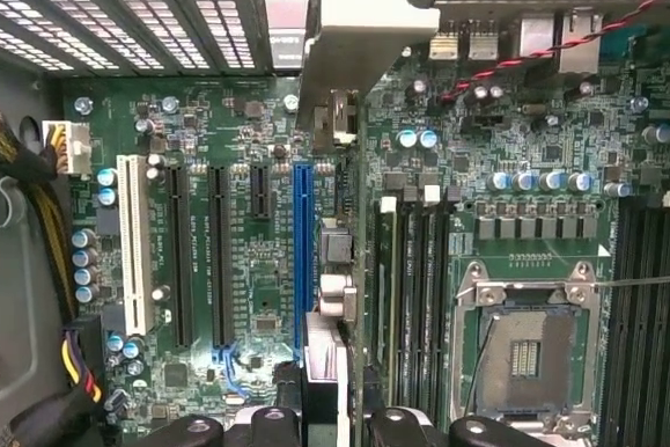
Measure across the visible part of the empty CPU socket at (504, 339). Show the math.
Real span ~ 7.6 cm
Opposite edges: (454, 337), (597, 345)
Span in pixels = sqrt((597 - 454)**2 + (345 - 337)**2) = 143 px
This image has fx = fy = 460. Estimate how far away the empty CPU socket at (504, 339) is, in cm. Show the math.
Depth = focal length * real span / span in pixels = 460 * 7.6 / 143 = 24.4 cm
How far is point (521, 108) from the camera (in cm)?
21.9
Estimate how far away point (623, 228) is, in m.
0.225
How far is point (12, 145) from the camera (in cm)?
15.6
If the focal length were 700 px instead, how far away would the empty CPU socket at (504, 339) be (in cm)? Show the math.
Depth = focal length * real span / span in pixels = 700 * 7.6 / 143 = 37.2 cm
